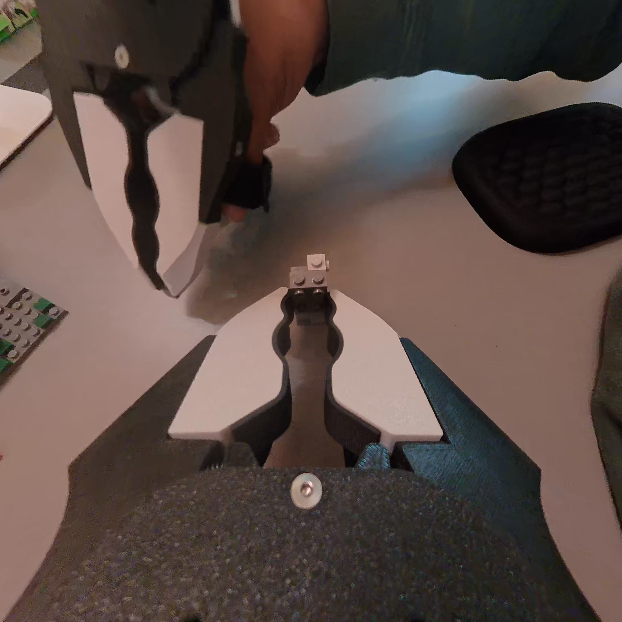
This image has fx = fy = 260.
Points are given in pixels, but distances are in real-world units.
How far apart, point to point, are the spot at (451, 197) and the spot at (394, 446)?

Roughly 226mm.

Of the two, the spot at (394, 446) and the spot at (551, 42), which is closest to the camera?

The spot at (394, 446).

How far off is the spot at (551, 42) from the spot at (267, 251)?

Roughly 238mm.

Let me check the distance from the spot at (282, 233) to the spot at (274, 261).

Roughly 26mm.

